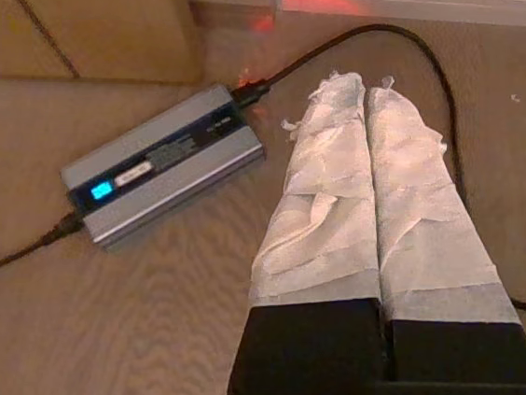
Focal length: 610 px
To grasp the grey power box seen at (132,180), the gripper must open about 105 mm.
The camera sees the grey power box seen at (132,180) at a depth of 693 mm.
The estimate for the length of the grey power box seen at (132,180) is 213 mm.
